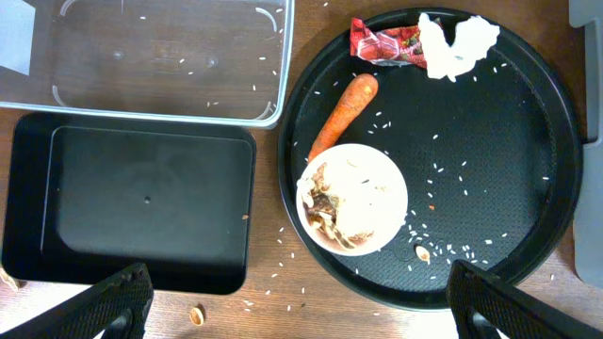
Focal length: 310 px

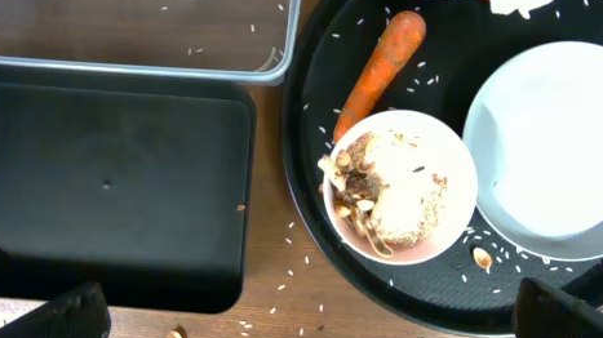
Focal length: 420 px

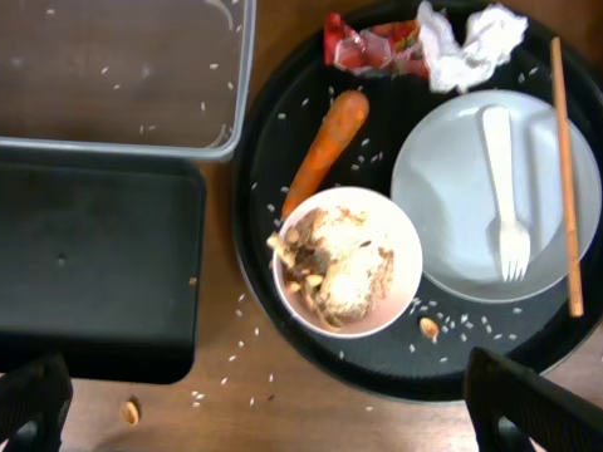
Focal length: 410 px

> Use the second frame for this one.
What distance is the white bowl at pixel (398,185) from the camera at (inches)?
13.9
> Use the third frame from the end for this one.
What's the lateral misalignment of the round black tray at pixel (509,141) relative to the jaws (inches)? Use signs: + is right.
10.2
